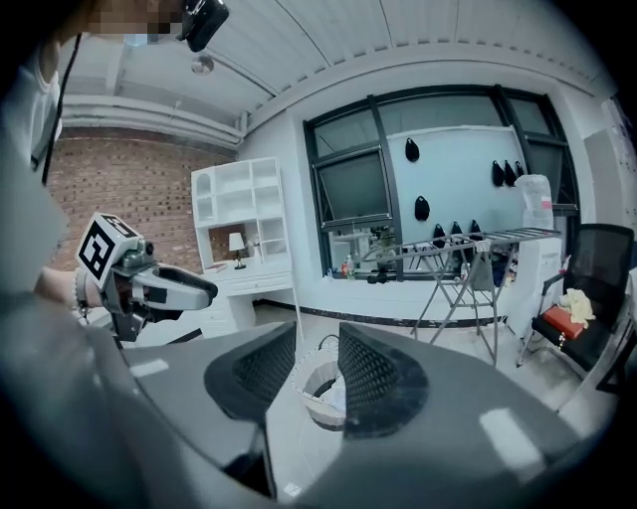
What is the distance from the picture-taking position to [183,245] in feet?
4.621

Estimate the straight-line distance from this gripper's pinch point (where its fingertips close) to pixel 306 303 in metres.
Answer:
1.819

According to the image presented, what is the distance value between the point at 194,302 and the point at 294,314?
1857 millimetres

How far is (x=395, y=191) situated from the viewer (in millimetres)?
1364

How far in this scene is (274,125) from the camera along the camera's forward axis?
1653mm

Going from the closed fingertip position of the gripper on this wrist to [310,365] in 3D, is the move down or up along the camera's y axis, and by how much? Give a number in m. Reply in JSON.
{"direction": "down", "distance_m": 0.575}

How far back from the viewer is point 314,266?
1.740m

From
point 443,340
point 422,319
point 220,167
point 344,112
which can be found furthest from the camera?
point 344,112

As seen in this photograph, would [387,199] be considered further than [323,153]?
No

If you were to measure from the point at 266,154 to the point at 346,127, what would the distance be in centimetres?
111.7

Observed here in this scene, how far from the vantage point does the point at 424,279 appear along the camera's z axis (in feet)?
4.564

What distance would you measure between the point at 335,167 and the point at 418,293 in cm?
170.0

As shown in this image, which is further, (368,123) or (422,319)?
(368,123)

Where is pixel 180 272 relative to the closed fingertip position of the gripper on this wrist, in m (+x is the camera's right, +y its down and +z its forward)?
(-0.210, -0.011, 0.086)

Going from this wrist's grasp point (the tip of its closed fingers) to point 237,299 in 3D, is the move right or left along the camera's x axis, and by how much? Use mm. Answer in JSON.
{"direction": "left", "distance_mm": 761}

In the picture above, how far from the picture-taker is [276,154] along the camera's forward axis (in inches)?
66.79

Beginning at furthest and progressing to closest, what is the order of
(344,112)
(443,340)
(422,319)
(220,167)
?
(344,112), (220,167), (422,319), (443,340)

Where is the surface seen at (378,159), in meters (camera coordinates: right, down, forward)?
(0.710, -0.988, 1.487)

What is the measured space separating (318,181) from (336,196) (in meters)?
0.295

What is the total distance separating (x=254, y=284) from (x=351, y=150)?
1701 millimetres

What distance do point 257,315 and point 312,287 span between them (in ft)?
2.915

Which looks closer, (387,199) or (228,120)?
(387,199)

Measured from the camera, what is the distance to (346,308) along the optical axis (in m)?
1.530

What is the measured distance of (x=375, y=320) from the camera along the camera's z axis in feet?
4.564

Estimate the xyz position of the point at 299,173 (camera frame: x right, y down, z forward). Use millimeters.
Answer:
(-185, -822, 1578)

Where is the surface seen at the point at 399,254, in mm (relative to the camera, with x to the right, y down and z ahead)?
(880, 74, 1459)

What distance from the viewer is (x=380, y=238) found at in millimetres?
1703
